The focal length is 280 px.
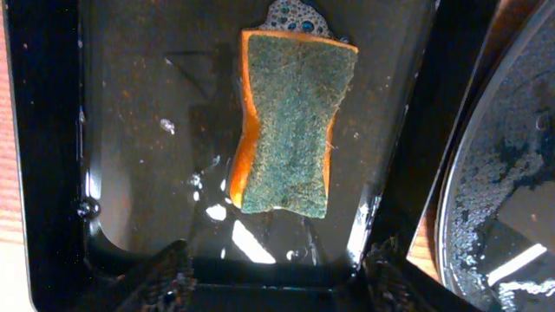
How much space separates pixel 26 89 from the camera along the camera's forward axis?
0.106m

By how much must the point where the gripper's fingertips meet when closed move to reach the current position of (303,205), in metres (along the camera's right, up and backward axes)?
(0.013, 0.007, -0.055)

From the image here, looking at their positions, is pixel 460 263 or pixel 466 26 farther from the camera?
pixel 460 263

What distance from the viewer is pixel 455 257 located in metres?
0.210

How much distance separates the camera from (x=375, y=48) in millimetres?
153

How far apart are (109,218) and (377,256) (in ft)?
0.489

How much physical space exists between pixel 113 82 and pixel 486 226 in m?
0.260

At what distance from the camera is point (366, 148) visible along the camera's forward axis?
0.562 feet

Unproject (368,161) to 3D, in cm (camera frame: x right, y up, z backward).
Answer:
(5.4, -0.3, -17.4)

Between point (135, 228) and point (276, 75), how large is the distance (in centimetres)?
12.2

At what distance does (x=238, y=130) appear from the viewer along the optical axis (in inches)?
6.18

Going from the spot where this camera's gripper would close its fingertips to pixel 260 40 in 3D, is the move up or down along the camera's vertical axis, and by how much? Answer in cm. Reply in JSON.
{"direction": "up", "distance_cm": 8.4}

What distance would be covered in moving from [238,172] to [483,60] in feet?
0.523

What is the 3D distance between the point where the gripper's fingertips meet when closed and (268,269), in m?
0.104

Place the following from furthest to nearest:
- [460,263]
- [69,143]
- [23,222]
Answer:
[460,263] > [69,143] > [23,222]

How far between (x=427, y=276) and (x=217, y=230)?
0.430ft

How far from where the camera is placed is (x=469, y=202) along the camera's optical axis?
0.643 feet

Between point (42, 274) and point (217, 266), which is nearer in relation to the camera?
point (42, 274)

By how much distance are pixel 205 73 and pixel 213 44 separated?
0.049ft

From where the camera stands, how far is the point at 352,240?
0.191 m

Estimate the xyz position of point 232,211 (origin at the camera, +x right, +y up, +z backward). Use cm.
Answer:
(-2.9, -3.4, -17.2)

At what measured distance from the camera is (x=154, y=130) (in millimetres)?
150

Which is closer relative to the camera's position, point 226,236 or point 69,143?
point 69,143

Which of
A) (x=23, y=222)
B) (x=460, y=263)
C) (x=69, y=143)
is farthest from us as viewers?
(x=460, y=263)

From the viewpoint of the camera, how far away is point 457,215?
0.199 meters

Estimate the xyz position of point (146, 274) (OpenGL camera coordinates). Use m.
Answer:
(-0.033, -0.029, -0.068)

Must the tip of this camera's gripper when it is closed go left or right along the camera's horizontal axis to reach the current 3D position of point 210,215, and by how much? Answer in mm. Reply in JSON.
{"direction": "left", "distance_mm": 42}
